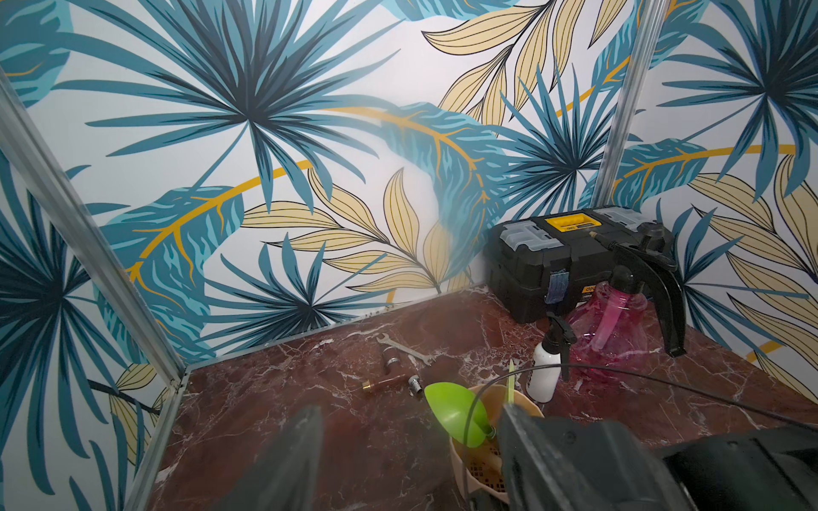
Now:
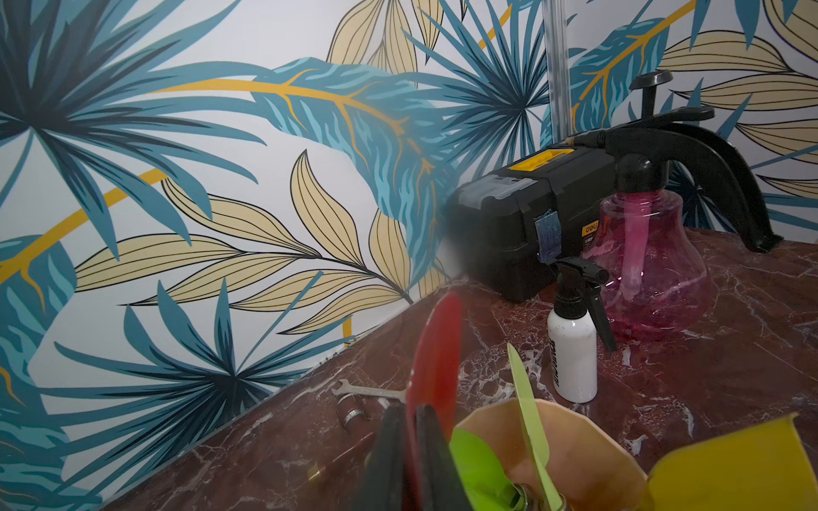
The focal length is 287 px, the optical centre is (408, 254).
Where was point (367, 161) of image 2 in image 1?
[442, 184]
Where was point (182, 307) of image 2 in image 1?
[295, 253]
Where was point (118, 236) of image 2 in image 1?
[273, 198]
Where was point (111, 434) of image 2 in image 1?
[232, 319]
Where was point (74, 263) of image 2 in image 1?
[245, 209]
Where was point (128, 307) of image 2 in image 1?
[265, 244]
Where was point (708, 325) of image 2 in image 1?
[638, 384]
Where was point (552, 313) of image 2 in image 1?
[540, 344]
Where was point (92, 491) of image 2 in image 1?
[212, 348]
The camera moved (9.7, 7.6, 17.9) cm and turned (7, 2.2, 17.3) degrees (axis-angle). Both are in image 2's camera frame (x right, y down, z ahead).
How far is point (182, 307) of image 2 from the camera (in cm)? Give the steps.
Match in image 1: (295, 253)
Lens distortion: small
Corrected for the turn = (295, 253) rotated by (-7, -2.2, -17.3) degrees = (291, 324)
Disparity in x = 291 − 182 = 109 px
Pixels from centre = 291 − 408 = -117 px
Depth = (focal length × move right − pixels from centre × move ahead) / disparity = (287 × 9.7 − (-117) × 17.9) / 109 = (2783.9 − (-2094.3)) / 109 = 4878.2 / 109 = 44.8 cm
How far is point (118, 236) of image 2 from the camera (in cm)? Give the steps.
Match in image 1: (273, 198)
Lens distortion: small
Corrected for the turn = (273, 198) rotated by (-7, -2.2, -17.3) degrees = (255, 277)
Disparity in x = 255 − 118 = 137 px
Pixels from centre = 255 − 408 = -153 px
Depth = (focal length × move right − pixels from centre × move ahead) / disparity = (287 × 9.7 − (-153) × 17.9) / 137 = (2783.9 − (-2738.7)) / 137 = 5522.6 / 137 = 40.3 cm
